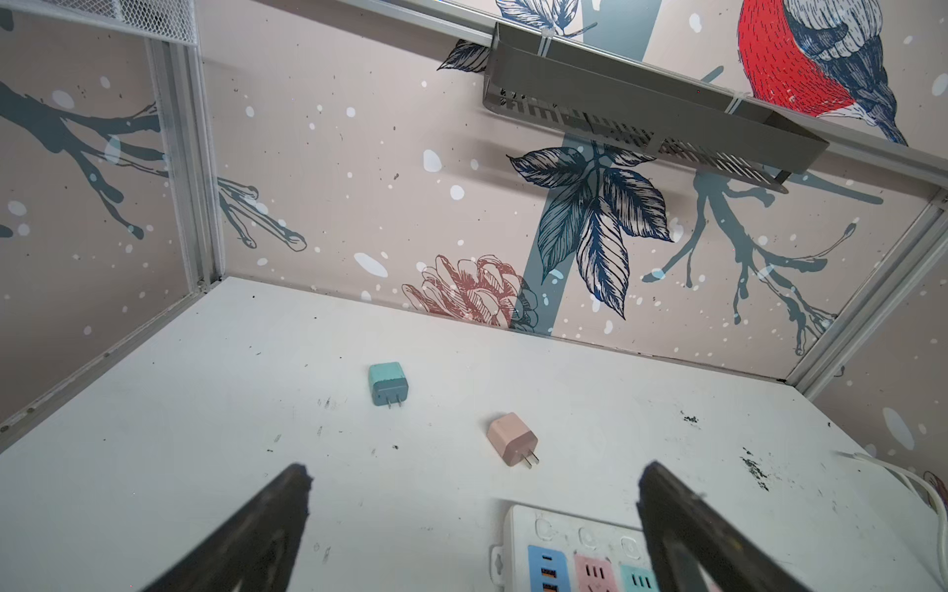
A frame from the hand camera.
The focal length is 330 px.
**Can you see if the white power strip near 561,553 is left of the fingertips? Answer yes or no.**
no

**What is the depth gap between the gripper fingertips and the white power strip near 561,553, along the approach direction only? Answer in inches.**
about 3.9 inches

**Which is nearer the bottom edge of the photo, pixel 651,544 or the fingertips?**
pixel 651,544

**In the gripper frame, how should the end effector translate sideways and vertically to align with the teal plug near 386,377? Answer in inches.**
4.0 inches left; 7.5 inches down

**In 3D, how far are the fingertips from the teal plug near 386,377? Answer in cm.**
about 34.2 centimetres

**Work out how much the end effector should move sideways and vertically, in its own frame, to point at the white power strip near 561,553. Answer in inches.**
3.1 inches right; 9.2 inches down

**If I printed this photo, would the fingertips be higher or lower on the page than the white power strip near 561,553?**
higher

